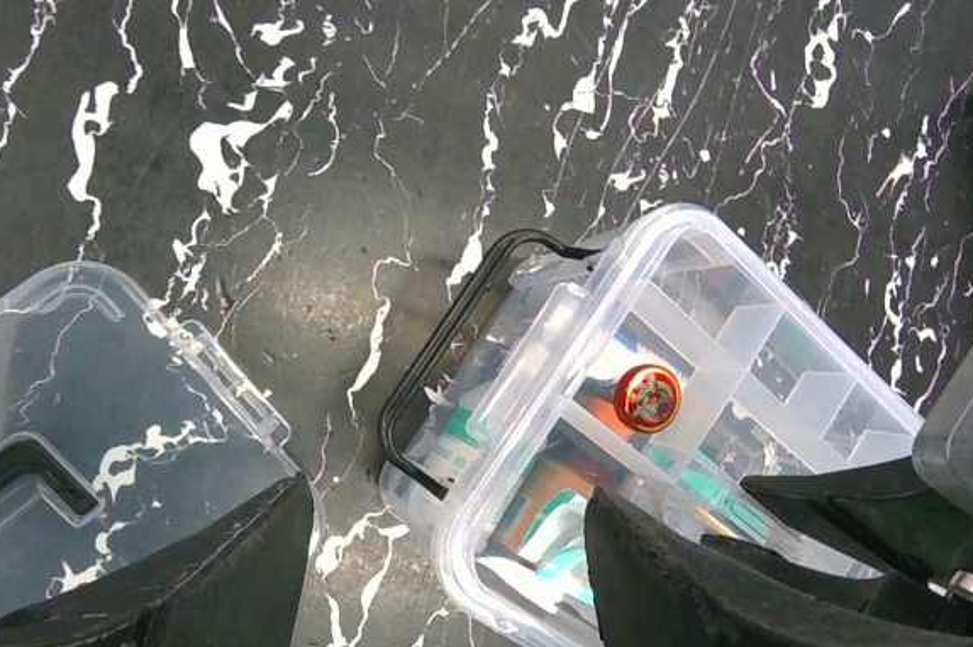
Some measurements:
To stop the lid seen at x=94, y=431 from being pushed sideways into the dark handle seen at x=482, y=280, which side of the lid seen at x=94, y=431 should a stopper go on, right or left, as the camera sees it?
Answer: Right
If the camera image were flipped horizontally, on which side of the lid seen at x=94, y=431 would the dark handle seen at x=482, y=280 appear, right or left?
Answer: Left
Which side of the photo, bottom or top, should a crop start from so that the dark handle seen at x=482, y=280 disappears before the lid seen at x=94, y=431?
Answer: Top
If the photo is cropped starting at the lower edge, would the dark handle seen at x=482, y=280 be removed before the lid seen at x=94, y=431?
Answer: No
